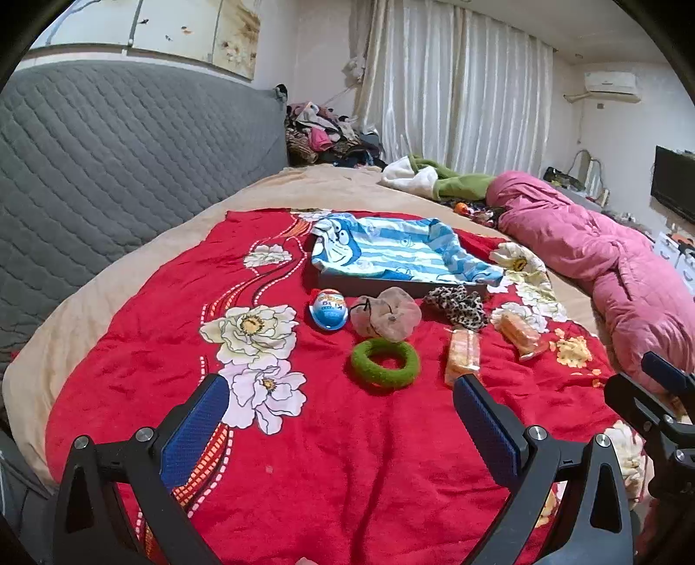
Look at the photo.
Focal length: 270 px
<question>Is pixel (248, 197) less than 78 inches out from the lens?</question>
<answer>yes</answer>
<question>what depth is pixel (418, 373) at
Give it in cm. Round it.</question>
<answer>28 centimetres</answer>
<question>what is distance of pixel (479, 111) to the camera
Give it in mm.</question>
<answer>2039 millimetres</answer>
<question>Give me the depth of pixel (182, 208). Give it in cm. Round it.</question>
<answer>71 centimetres</answer>
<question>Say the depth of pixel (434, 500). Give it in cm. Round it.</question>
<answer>16 centimetres</answer>
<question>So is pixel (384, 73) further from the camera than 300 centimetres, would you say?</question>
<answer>no</answer>
